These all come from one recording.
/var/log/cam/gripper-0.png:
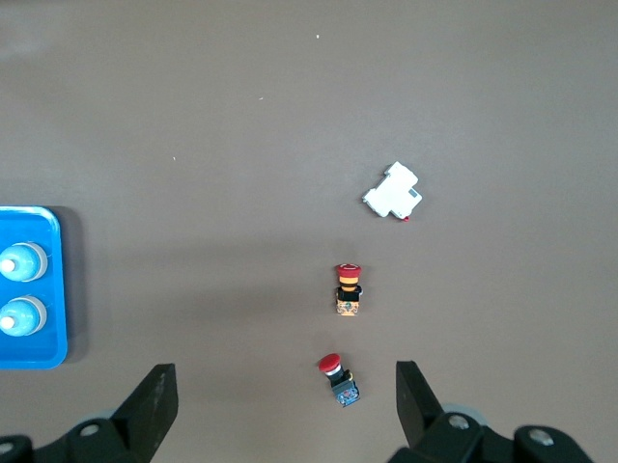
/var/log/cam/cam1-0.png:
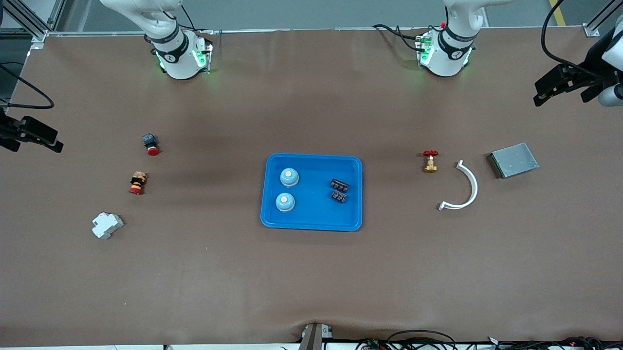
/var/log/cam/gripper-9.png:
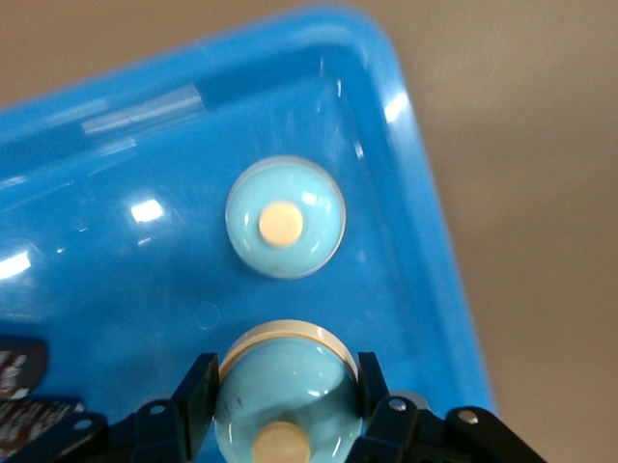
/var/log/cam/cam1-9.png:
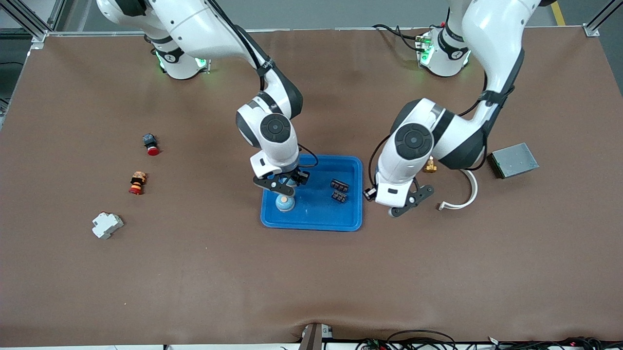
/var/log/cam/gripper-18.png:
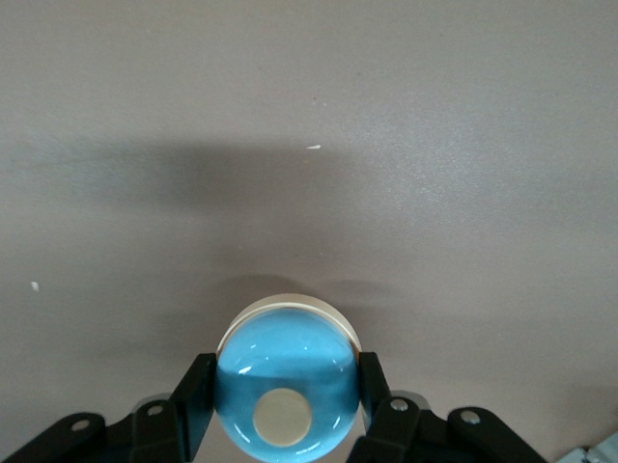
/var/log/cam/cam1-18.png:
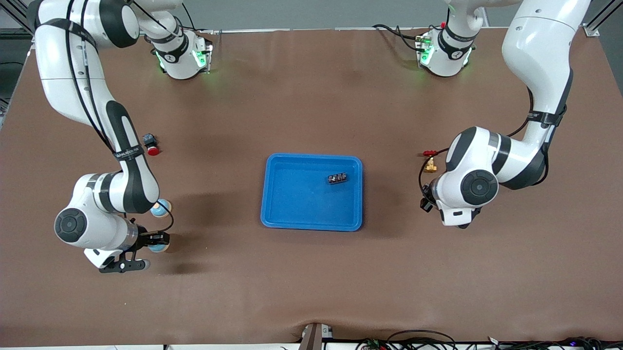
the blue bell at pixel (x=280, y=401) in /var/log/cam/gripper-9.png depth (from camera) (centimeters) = 12.7
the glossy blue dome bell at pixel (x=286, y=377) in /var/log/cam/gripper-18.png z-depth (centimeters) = 12.8
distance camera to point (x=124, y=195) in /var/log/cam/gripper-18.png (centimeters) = 19.0
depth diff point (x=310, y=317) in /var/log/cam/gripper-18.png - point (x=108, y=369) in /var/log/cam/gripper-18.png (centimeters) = -6.3
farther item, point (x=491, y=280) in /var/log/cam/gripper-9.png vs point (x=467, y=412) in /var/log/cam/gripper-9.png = point (x=491, y=280) in /var/log/cam/gripper-9.png
